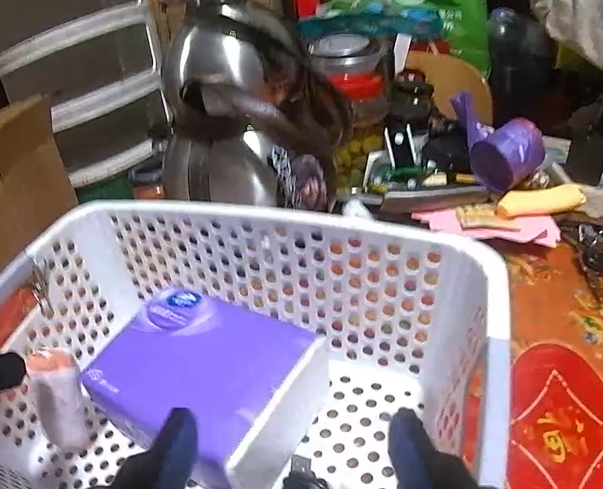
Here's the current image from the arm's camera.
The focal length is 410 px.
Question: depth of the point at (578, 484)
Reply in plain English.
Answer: The distance from the camera to the point at (578, 484) is 19.5 cm.

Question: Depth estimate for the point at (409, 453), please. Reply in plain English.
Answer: The point at (409, 453) is at a depth of 9.8 cm.

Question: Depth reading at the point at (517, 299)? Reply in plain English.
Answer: Seen from the camera, the point at (517, 299) lies at a depth of 34.2 cm.

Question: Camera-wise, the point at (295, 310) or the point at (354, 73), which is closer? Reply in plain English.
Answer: Weighing the point at (295, 310) against the point at (354, 73) for camera distance, the nearer is the point at (295, 310).

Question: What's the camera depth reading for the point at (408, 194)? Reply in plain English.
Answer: From where the picture was taken, the point at (408, 194) is about 42.5 cm away.

